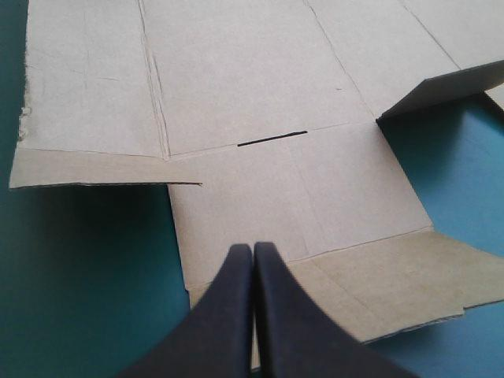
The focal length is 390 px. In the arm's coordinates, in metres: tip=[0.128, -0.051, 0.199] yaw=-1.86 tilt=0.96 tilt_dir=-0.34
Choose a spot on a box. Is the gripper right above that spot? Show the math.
Box: at (253, 79)
Where the gripper would land: (240, 349)
Error right in the picture ≈ 0.014 m
Error up in the picture ≈ 0.227 m
Picture right, in the arm's axes = (cos(yaw), sin(yaw)) = (cos(-1.86), sin(-1.86)) = (-0.285, -0.958)
Picture up, in the arm's axes = (-sin(yaw), cos(yaw)) = (0.958, -0.285)
Move = error right * picture right + error up * picture up = 0.014 * (-0.285, -0.958) + 0.227 * (0.958, -0.285) = (0.213, -0.078) m
Target = tip + move = (0.128, -0.051) + (0.213, -0.078) = (0.341, -0.129) m
Length of the move = sqrt(0.213^2 + (-0.078)^2) = 0.227 m
Lined up (within 0.02 m)? 0.227 >= 0.02, so no
